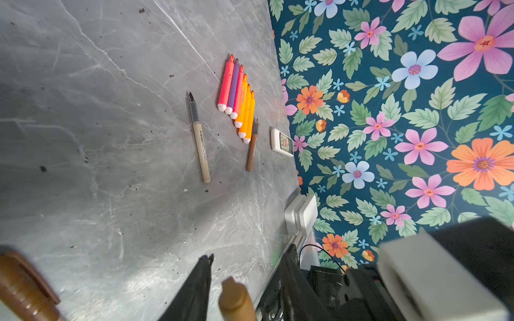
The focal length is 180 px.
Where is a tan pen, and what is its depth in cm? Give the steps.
Pixel: (197, 125)
Edges: (192, 95), (206, 182)
Apparent span = sqrt((206 - 192)**2 + (182 - 95)**2) = 88 px
Real span ~ 12.3 cm
Depth = focal length * real span / apparent span = 180 * 12.3 / 88 = 25.2 cm
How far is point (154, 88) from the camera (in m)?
0.217
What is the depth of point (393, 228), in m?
0.572
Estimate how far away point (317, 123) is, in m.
0.625
